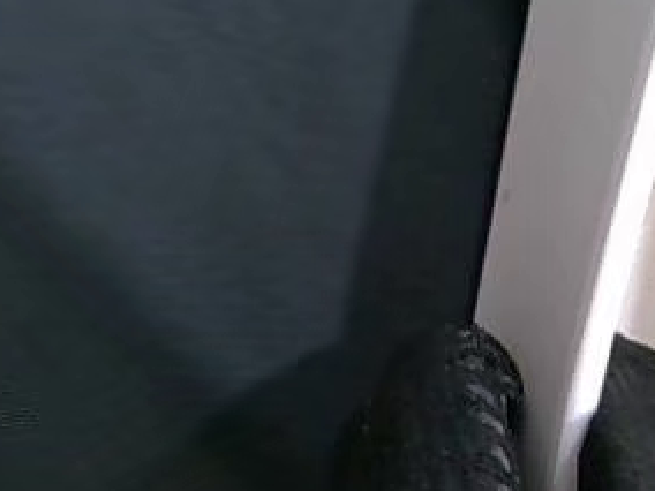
Operator: I need to know which of the spot at pixel 478,448 and the spot at pixel 503,213 is farther from the camera. Return JSON.
Robot: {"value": "spot at pixel 503,213"}
Operator: Can you tell how far the spot at pixel 653,93 is from the camera in metres? Return JSON.
Robot: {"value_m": 0.075}
Operator: How far apart, point to point, are the spot at pixel 513,469 and the spot at pixel 503,213 in metres? Return JSON.
Robot: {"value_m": 0.034}
Operator: What's the range from the camera to the spot at pixel 513,469 in metres? Return JSON.
Robot: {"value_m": 0.068}
Operator: Find the real distance, not the image one, between the spot at pixel 563,296 and the spot at pixel 550,369. (Unit: metres) Return JSON.
Robot: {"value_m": 0.006}
Operator: distance from camera to the spot at pixel 550,369 in metres? Return JSON.
Robot: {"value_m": 0.077}
